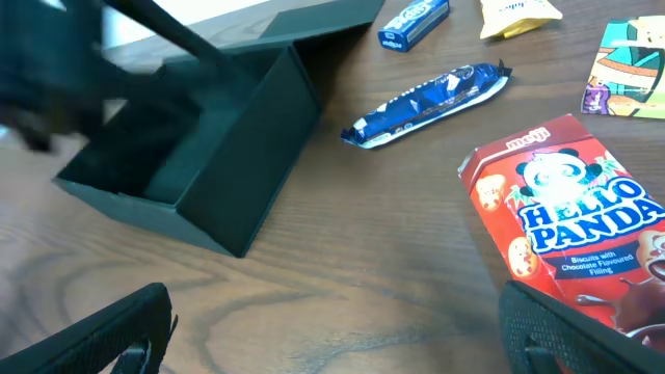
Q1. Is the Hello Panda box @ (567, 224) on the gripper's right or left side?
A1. Right.

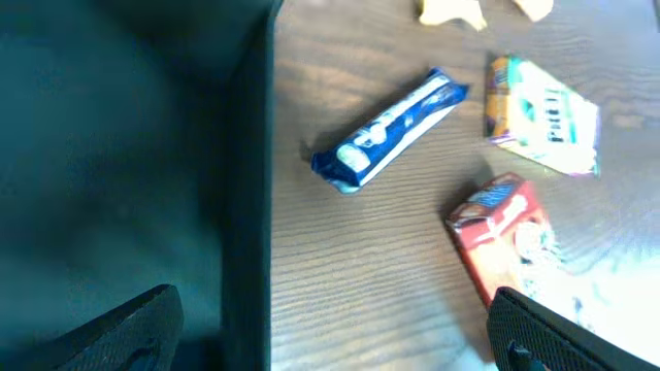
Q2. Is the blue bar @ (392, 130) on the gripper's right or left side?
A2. Right.

